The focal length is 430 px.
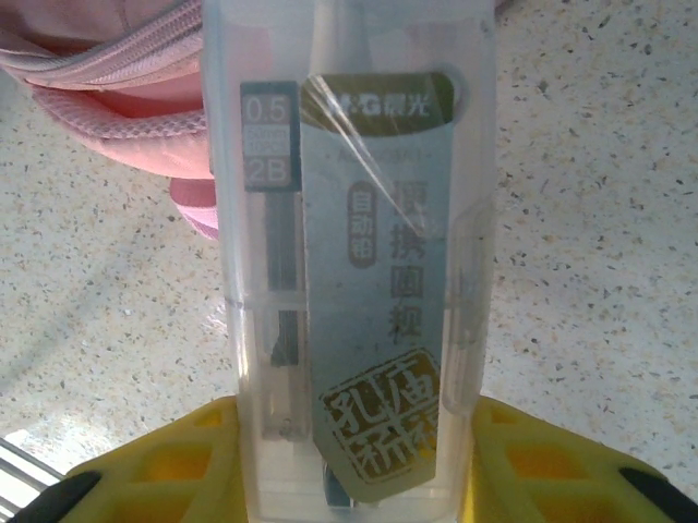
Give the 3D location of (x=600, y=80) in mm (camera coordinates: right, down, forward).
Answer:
(92, -68, 155)

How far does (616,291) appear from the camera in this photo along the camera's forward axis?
16.3cm

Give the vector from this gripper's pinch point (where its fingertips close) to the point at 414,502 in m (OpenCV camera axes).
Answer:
(0.010, 0.008, -0.018)

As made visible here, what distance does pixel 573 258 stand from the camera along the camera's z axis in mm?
166

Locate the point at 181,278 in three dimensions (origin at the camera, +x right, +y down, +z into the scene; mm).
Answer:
(-89, 7, 224)

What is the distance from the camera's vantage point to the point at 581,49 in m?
0.155

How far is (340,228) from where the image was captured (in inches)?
2.55

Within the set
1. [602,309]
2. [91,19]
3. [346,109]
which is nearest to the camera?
[346,109]

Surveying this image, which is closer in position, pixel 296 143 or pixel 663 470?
pixel 296 143

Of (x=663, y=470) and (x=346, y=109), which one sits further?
(x=663, y=470)

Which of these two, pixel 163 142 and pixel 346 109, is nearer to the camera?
pixel 346 109

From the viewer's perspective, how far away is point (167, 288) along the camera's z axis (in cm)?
22.8

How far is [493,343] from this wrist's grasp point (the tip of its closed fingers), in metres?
0.106

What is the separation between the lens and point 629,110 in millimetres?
154

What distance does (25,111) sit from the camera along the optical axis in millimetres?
240

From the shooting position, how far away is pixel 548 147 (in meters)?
0.163

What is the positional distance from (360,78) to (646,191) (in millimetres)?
143

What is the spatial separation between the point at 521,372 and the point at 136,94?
18.6 cm

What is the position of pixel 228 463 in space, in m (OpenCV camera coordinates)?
(-0.019, 0.031, 0.067)

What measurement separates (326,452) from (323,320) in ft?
0.079

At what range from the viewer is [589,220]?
0.534ft

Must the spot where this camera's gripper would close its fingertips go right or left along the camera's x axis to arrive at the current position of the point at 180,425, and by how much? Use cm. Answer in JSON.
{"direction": "left", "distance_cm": 3.2}

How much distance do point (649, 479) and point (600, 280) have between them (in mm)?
121

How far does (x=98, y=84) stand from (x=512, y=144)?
15.1 cm

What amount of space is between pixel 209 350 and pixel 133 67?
0.142 metres

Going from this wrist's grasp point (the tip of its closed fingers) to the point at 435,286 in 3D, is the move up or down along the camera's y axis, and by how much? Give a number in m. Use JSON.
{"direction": "up", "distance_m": 0.032}

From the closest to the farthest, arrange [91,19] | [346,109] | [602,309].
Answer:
[346,109]
[91,19]
[602,309]
